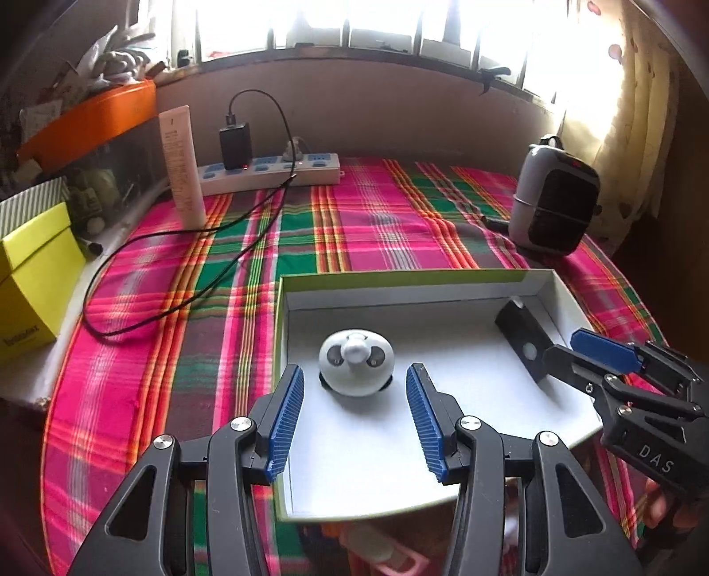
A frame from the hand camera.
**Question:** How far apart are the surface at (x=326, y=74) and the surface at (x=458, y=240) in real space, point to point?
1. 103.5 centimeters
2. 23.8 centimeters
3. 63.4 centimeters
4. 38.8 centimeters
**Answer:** 4

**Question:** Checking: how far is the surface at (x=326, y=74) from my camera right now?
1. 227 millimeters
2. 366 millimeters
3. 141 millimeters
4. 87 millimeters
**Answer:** 2

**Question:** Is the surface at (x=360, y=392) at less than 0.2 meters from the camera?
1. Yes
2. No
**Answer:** 1

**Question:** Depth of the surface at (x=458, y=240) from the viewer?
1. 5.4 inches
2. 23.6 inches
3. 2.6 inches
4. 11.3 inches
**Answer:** 4

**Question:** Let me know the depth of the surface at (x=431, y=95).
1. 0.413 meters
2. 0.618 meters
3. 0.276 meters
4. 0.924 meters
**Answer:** 1

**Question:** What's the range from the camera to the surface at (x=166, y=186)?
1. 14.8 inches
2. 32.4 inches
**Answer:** 1

